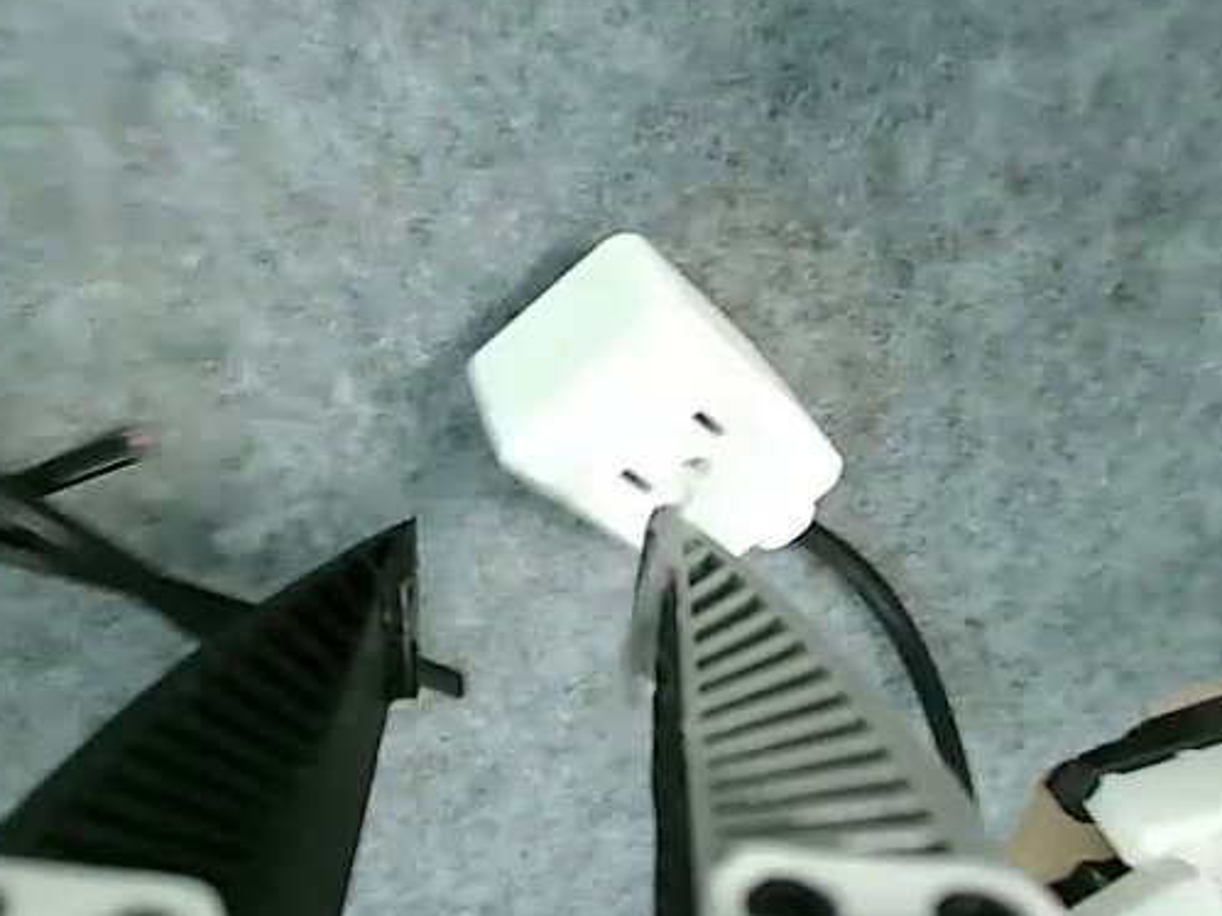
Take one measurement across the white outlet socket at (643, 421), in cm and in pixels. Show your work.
Actual size ≈ 4.7 cm
Edges: (529, 307), (770, 547)
Size in pixels = √((770 - 529)² + (547 - 307)²) = 340 px
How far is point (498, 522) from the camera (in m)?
0.17
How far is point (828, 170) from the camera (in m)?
0.15
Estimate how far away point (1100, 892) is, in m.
0.23
